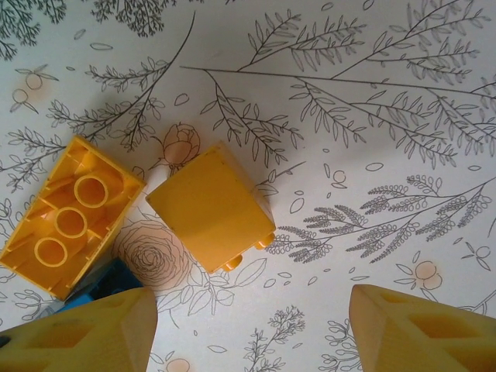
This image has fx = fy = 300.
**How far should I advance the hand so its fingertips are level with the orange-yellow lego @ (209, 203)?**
2.6 cm along the approach axis.

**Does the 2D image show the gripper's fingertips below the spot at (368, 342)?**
No.

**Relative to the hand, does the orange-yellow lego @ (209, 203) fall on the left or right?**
It's left for the orange-yellow lego @ (209, 203).

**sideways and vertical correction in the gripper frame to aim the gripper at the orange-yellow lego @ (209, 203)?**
Go 1.6 cm to the left and 2.0 cm up.

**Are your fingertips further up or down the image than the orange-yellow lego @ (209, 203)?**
In the image, the fingertips appear further down.

